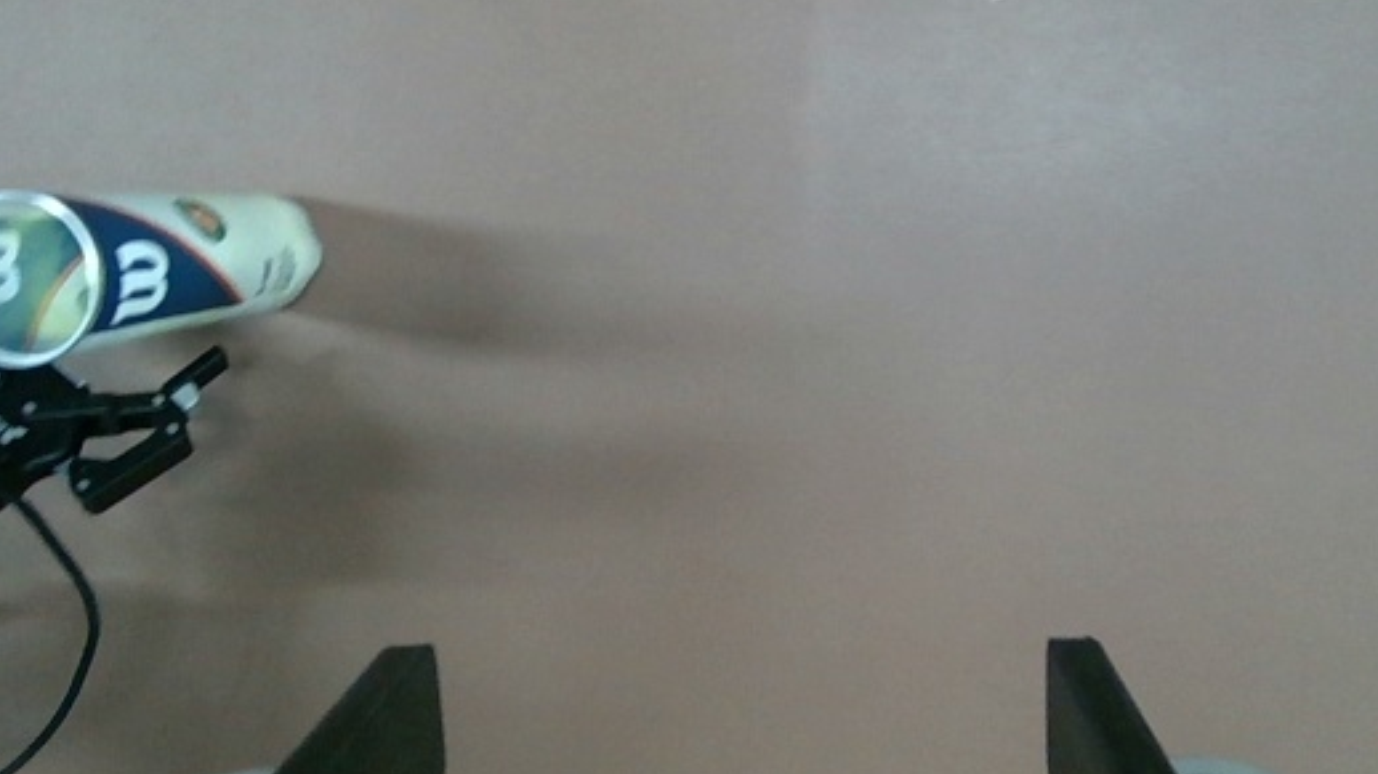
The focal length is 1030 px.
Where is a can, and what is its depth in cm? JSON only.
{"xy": [57, 272], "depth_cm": 42.1}
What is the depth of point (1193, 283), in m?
0.631
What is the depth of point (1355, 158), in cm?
62.1
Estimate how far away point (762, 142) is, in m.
0.629
